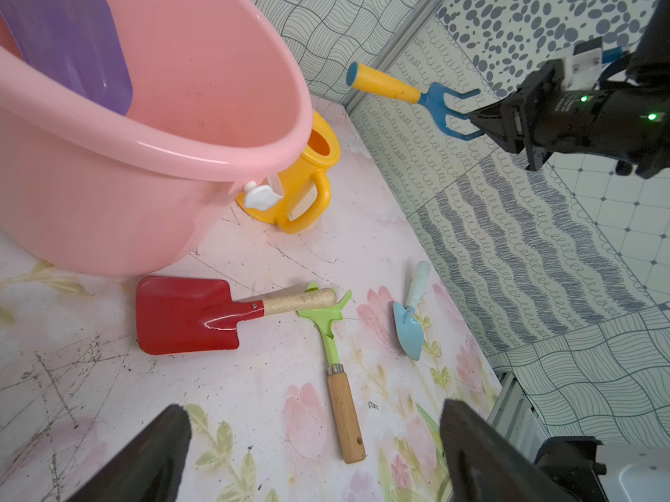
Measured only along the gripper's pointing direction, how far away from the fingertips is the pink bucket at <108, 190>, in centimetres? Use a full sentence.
Moving straight along its axis, the tool tip reaches the level of the pink bucket at <108, 190> after 8.3 cm.
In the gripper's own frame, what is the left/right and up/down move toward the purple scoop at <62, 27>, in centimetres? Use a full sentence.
Aligning the claw with the purple scoop at <62, 27> in the gripper's frame takes 17.8 cm left and 12.7 cm up.
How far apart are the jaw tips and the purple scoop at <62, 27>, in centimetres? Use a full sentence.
Measured at the fingertips, my distance to the purple scoop at <62, 27> is 29.0 cm.
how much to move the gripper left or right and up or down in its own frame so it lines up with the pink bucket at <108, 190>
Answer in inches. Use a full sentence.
The in-plane displacement from the gripper axis to the pink bucket at <108, 190> amounts to 4.1 in left and 1.9 in up.
